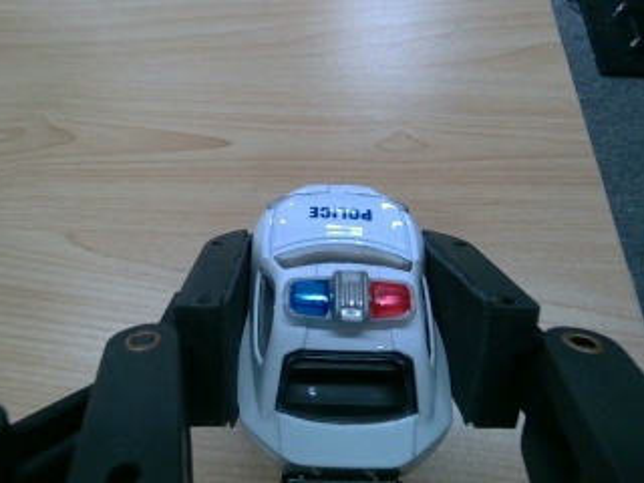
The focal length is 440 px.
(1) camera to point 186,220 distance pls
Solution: 6.7 inches, roughly.
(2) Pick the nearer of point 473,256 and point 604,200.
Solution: Point 473,256 is nearer.
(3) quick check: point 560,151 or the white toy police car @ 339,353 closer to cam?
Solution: The white toy police car @ 339,353, by the look of it.
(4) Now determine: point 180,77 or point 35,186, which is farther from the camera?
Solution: Point 180,77 is the farther one.
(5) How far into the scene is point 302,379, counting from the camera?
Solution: Around 2.5 inches.
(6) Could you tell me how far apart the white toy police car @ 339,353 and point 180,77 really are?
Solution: About 7.5 inches.
